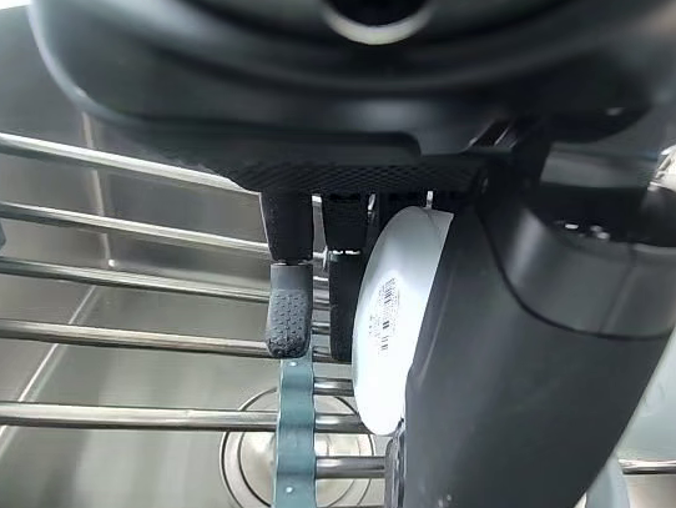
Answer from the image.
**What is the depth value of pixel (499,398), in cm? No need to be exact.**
6

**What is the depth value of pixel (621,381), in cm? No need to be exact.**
5

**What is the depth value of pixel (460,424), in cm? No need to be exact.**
6

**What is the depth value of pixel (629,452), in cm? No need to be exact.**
9

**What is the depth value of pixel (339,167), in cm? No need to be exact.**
8

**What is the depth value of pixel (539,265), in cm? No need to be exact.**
5

